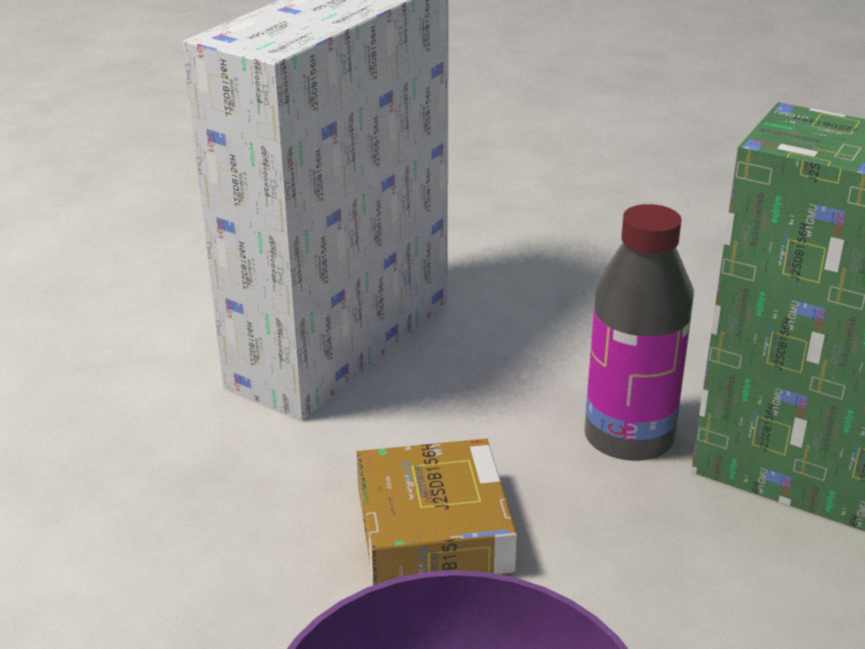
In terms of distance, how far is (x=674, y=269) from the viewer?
2.076ft

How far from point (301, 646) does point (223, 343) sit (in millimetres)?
271

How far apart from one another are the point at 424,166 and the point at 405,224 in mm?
37

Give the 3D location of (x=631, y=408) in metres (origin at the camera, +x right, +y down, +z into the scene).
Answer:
(0.109, 0.046, 0.665)

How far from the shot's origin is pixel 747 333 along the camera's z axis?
0.61m

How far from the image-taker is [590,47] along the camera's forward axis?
123.9 cm

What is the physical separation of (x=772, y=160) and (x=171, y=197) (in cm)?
53.8

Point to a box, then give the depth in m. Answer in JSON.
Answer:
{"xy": [434, 509], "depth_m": 0.610}

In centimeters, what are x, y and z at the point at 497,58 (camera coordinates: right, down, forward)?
(6.4, -26.5, 121.4)

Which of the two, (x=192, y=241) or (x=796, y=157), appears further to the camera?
(x=192, y=241)

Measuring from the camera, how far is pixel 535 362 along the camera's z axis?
0.77 m

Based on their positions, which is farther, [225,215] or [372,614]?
[225,215]

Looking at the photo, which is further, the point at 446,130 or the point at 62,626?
the point at 446,130

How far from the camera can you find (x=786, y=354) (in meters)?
0.61

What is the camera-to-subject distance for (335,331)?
71.7 cm

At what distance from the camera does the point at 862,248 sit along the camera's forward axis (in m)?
0.56

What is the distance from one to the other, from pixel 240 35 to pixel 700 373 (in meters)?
0.34

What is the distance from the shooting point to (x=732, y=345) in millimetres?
622
